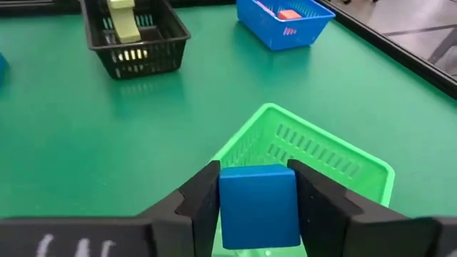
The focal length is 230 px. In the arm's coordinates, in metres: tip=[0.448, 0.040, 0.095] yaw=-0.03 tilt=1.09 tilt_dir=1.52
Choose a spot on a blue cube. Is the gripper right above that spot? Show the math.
Blue cube: pixel (258, 205)
Going straight down, the gripper lands at: (237, 236)
Gap right in the picture ~ 0.001 m
Gap up in the picture ~ -0.023 m, after correcting for the viewing angle (in raw pixels, the point is above the landing spot)
Picture right, in the arm's axes = (cos(yaw), sin(yaw)) = (cos(-0.03), sin(-0.03)) = (1.000, -0.030)
Picture up, in the arm's axes = (-sin(yaw), cos(yaw)) = (0.030, 1.000)
Move = gap right * picture right + gap up * picture up = 0.001 * (1.000, -0.030) + (-0.023) * (0.030, 1.000) = (0.000, -0.023) m
Target = tip + move = (0.448, 0.040) + (0.000, -0.023) = (0.448, 0.017) m
Distance to move = sqrt(0.000**2 + (-0.023)**2) = 0.023 m
Lined up (within 0.02 m)? 0.023 >= 0.02, so no
